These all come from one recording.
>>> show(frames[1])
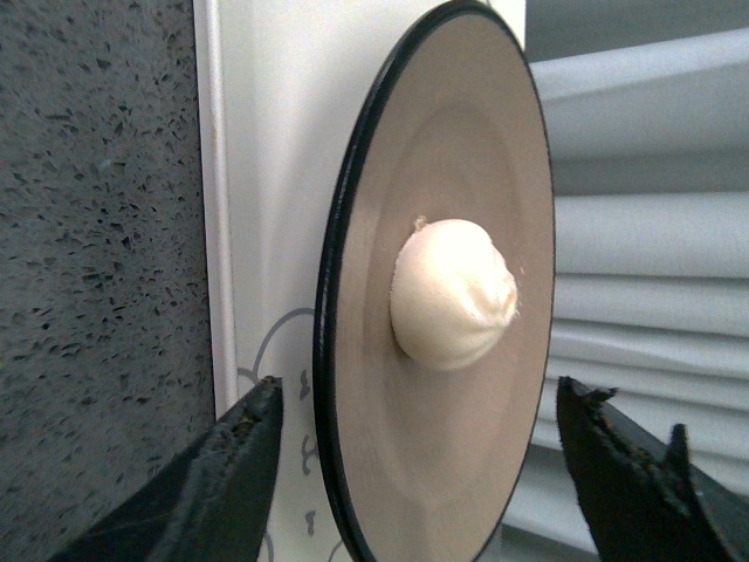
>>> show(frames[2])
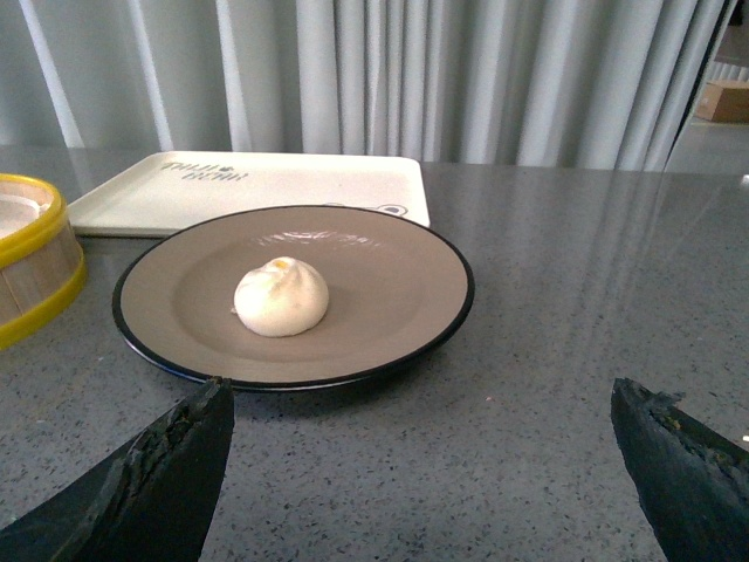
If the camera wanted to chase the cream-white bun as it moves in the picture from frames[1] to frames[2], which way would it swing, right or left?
Left
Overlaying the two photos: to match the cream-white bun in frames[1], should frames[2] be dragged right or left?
Right
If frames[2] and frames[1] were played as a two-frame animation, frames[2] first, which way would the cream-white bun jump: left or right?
Right
